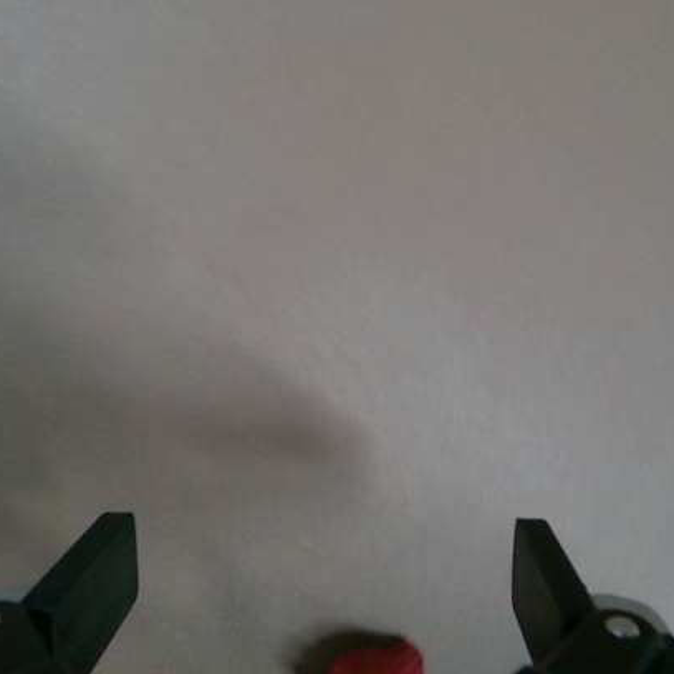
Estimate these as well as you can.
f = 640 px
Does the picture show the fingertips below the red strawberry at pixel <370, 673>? No
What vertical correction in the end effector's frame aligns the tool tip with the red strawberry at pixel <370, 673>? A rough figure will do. Down: 5 cm
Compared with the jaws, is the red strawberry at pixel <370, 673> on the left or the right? Right
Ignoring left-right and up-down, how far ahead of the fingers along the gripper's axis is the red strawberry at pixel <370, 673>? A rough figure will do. 2 cm
